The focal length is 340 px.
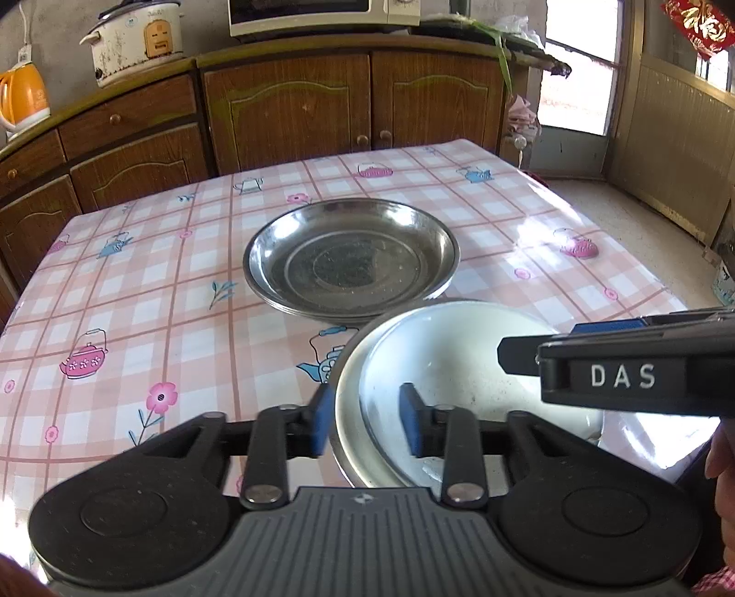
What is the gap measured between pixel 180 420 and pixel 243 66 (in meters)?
0.674

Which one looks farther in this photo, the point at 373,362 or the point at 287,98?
the point at 287,98

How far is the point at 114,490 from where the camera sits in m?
0.050

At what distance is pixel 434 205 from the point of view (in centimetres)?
44.6

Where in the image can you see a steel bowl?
(345, 413)

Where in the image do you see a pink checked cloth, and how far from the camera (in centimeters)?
(137, 285), 33.4 centimeters

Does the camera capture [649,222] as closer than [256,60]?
No

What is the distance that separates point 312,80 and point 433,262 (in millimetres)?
550

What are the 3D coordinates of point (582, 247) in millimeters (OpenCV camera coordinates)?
(278, -84, 371)

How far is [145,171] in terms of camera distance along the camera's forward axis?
0.616 metres

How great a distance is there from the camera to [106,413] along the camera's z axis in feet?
0.721

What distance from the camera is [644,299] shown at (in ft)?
0.986

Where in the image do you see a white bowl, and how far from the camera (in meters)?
(464, 367), 0.181 meters

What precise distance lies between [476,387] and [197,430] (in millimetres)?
144

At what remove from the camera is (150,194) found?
0.654 metres

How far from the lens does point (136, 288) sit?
33.1 cm

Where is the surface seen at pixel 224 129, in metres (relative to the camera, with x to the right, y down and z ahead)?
(-0.304, -0.397, 0.618)

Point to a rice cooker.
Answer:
[133,39]

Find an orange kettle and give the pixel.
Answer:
(20, 98)

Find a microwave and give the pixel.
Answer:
(321, 14)

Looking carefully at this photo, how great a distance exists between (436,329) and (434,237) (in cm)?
18.6

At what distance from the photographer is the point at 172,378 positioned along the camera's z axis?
249 millimetres

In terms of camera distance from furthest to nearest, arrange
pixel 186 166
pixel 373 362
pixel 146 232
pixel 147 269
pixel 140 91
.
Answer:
pixel 186 166, pixel 140 91, pixel 146 232, pixel 147 269, pixel 373 362
